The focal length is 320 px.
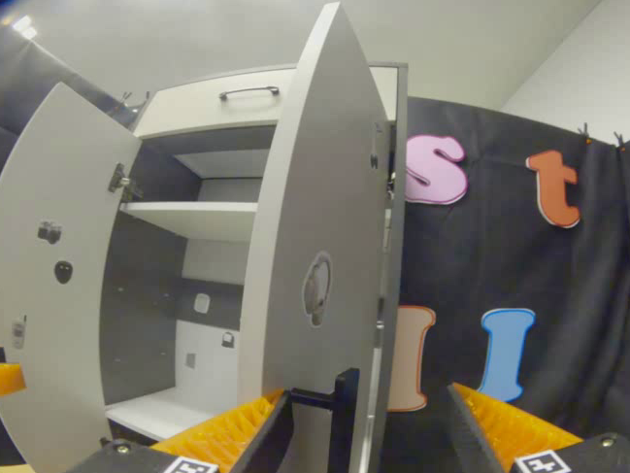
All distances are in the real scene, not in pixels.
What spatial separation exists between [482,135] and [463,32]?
1.123 m

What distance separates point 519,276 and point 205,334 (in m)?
0.802

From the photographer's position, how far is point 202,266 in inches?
28.68

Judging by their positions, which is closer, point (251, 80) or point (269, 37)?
point (251, 80)

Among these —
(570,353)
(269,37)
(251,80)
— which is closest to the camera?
(251,80)

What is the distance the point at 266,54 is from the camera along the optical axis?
1611 millimetres

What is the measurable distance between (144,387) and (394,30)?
202.6 cm

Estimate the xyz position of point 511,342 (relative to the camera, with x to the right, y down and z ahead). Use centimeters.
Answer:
(48.7, 29.8, 62.6)

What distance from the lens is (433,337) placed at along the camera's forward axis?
0.677m

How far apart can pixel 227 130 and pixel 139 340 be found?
504mm

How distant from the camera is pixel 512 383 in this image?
60.0 cm

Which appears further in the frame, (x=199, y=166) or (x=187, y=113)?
(x=199, y=166)

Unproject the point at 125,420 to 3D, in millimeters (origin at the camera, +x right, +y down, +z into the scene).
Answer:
(-380, 370, 411)

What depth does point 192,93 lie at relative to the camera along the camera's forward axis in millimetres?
522

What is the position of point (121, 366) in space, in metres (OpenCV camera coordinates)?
(-0.404, 0.278, 0.491)

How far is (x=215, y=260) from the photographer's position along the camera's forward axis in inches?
28.71

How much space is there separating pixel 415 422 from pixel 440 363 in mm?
206

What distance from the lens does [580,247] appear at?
2.041ft

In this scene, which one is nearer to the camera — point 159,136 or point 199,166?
point 159,136

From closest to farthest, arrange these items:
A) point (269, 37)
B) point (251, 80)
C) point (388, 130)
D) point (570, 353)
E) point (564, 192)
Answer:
point (388, 130), point (251, 80), point (570, 353), point (564, 192), point (269, 37)

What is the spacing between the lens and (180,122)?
50.3cm

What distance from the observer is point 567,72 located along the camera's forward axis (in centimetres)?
100.2

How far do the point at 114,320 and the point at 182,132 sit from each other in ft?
1.339
